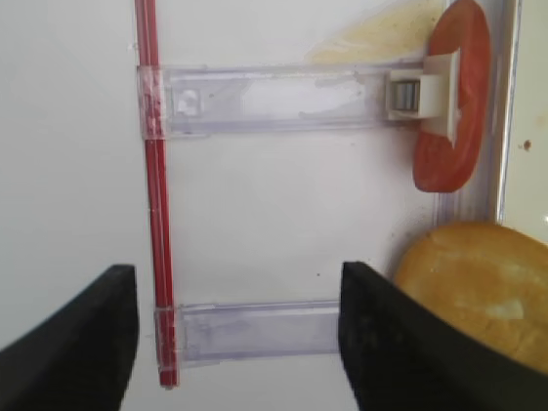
sideways offset of the tomato slice from fingertips = right 3.8 inches
the tomato slice axial distance ahead of gripper = 4.3 inches
